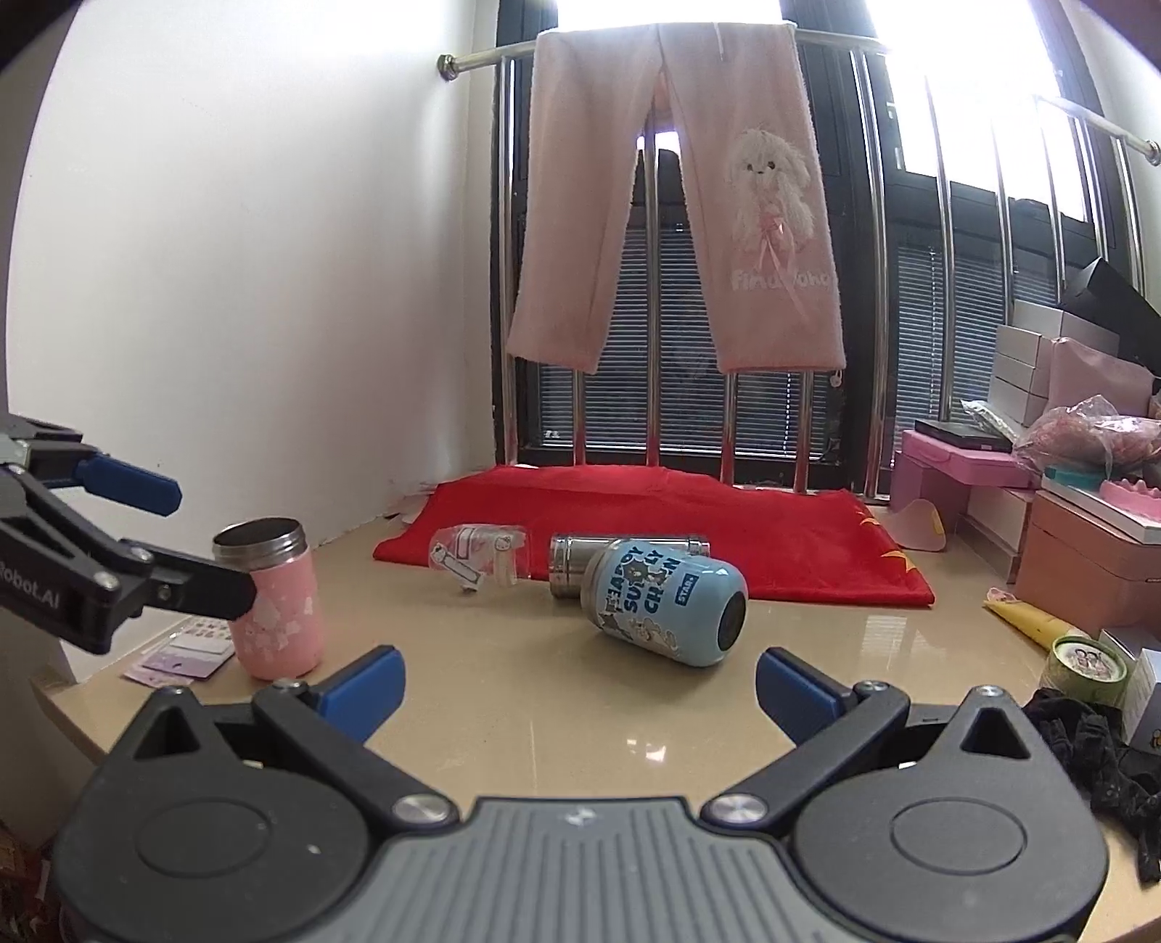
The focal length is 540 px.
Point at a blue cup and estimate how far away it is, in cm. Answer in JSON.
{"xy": [675, 603], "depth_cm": 37.3}
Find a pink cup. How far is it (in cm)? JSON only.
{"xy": [280, 633], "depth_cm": 34.7}
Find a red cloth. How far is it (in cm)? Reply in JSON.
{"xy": [800, 548], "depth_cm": 62.2}
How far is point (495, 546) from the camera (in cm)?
51.4
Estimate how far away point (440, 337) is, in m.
0.94
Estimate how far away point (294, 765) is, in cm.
6.9
